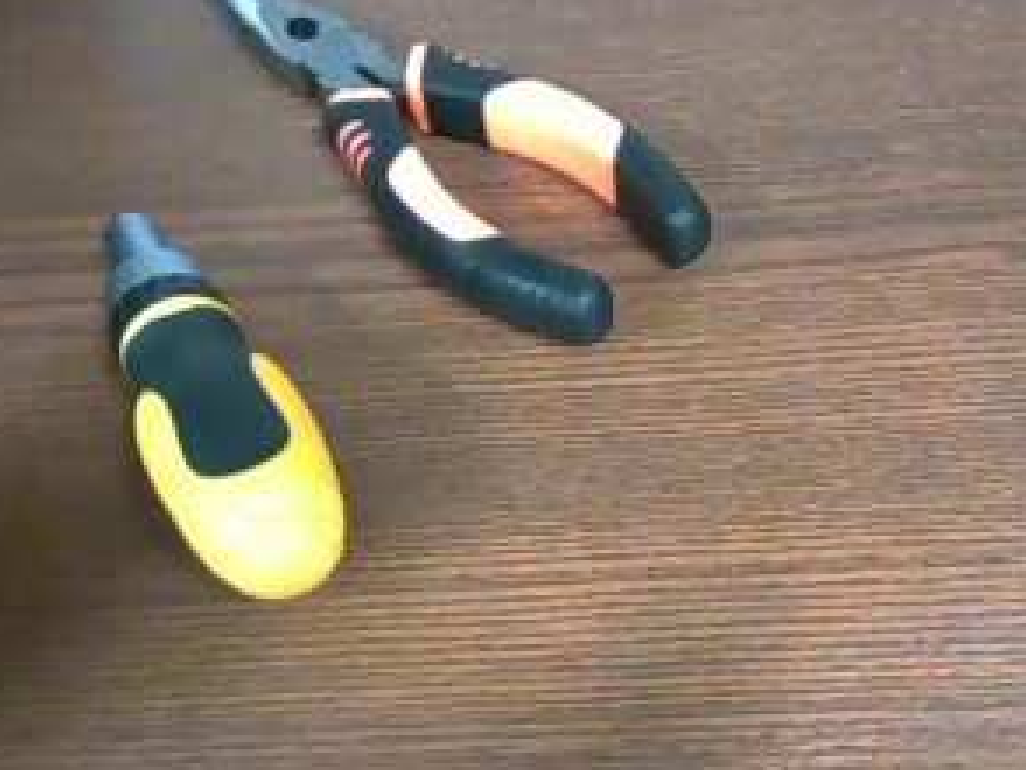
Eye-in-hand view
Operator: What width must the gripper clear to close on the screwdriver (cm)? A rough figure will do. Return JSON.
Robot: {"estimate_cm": 3}
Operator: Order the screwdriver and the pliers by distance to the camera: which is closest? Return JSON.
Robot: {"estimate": "screwdriver"}
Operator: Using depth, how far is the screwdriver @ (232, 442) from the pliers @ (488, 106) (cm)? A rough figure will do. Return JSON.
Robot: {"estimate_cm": 11}
